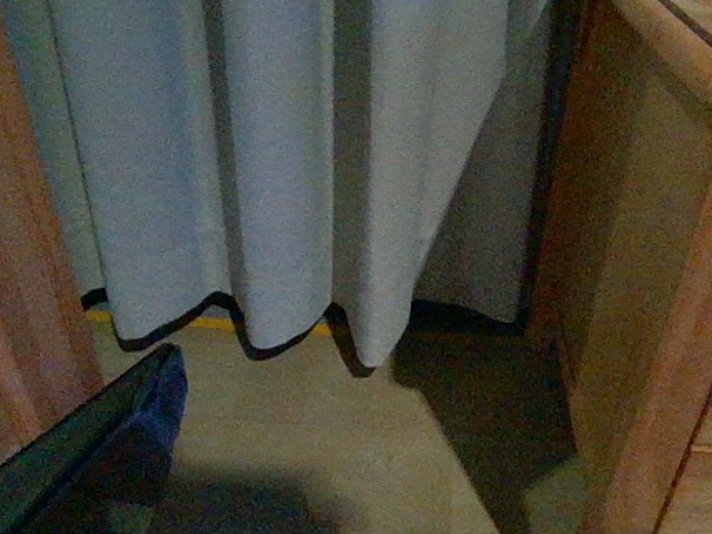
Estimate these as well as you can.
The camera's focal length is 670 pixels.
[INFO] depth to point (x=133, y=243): 30.9 inches
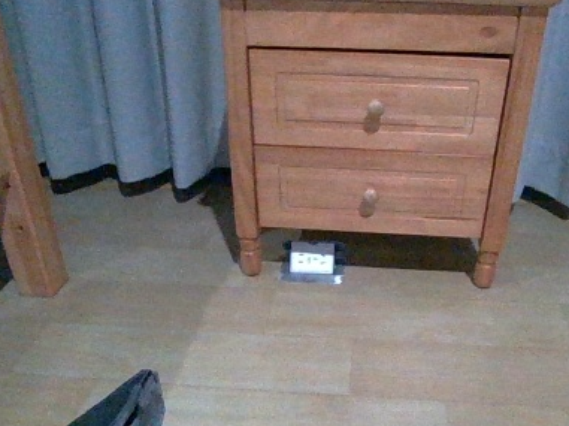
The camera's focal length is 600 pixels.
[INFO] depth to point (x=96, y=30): 48.1 inches
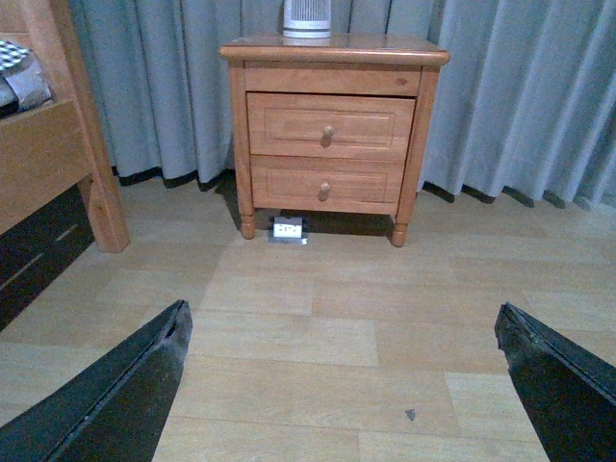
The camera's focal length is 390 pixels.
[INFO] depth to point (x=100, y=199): 36.3 inches
